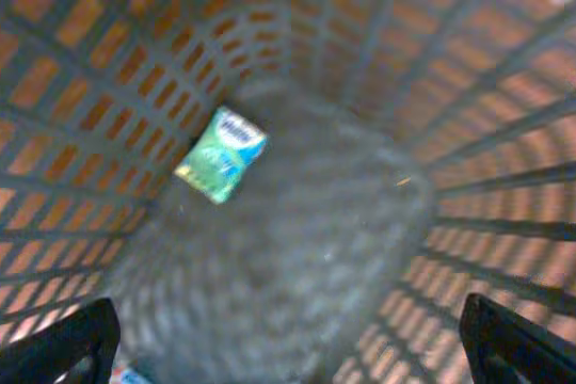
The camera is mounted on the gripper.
Could you work out how far sideways the hand must move to line up with the small green packet? 6.2 centimetres left
What advance is still needed to bring the fingertips level with the small green packet? ~22.1 centimetres
